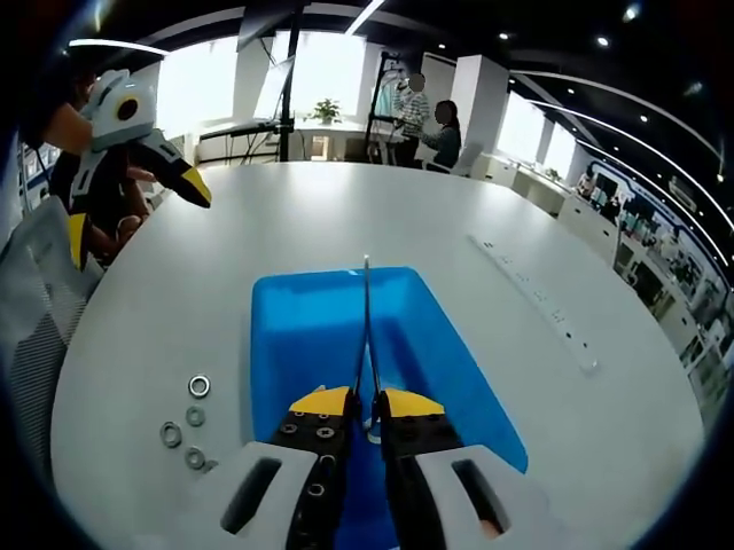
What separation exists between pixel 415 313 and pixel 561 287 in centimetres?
31.5

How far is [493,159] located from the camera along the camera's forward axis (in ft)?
8.539

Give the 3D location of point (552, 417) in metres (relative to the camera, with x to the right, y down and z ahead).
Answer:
(0.162, 0.122, 0.142)

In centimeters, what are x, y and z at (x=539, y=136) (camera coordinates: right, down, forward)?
(367.3, -308.2, 355.1)

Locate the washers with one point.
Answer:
[171, 434]

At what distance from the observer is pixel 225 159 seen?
330.9 cm

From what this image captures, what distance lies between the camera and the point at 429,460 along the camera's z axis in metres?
0.052

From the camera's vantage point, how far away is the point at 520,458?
78 mm

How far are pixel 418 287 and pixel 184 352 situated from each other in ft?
0.643

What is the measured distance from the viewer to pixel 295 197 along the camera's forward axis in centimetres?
40.5

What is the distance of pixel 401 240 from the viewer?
0.332 metres

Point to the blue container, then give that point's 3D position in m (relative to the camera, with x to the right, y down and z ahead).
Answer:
[310, 344], at (-0.045, 0.049, 0.179)

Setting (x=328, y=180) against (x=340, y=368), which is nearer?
(x=340, y=368)

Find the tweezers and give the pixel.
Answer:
[367,327]

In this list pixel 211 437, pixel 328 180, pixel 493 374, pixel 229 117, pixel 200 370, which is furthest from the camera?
pixel 229 117

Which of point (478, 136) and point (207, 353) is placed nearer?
point (207, 353)

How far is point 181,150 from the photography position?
8.196 feet

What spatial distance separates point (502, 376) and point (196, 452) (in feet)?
0.797

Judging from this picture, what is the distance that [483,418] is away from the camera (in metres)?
0.109

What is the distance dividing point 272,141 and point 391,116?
99.53 inches
